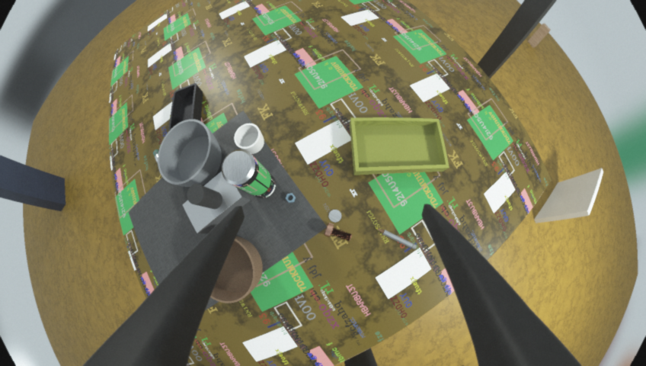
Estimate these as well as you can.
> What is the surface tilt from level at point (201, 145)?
0°
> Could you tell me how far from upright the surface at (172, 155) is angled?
10°
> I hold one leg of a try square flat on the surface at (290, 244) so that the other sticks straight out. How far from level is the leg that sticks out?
90°
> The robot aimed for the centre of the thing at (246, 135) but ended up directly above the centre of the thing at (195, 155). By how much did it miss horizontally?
0.133 m
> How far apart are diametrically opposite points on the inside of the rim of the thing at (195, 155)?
0.128 m
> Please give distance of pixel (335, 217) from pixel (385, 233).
0.099 m
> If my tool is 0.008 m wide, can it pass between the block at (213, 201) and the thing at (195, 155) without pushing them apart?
yes
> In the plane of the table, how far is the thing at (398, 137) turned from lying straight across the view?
3°
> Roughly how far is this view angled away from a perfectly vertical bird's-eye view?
12°
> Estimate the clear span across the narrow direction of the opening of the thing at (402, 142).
0.096 m
